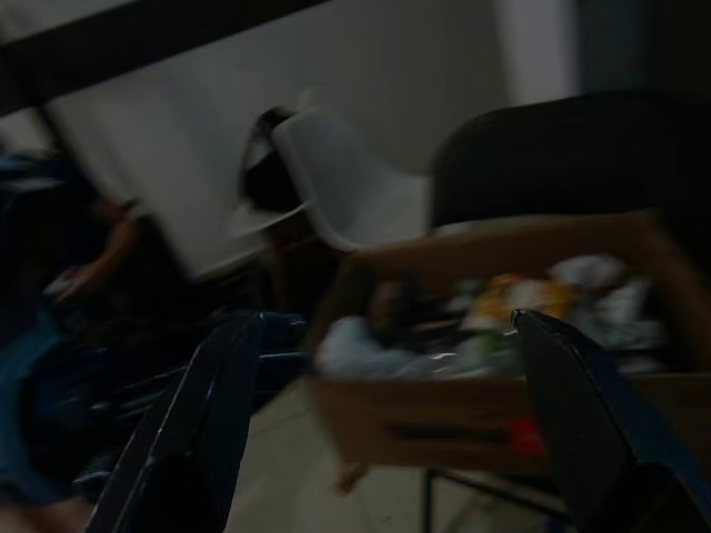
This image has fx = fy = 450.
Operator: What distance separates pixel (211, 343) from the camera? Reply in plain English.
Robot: Maybe 0.089 metres.
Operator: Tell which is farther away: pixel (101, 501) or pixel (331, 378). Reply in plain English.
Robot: Pixel (331, 378), it's more distant.
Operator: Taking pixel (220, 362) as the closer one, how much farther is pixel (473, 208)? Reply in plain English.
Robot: 0.664 metres, approximately.
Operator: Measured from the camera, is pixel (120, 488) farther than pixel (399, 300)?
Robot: no
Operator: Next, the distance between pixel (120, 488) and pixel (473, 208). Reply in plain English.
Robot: The distance is about 0.730 metres.
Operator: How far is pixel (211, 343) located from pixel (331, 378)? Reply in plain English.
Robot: Roughly 0.444 metres.
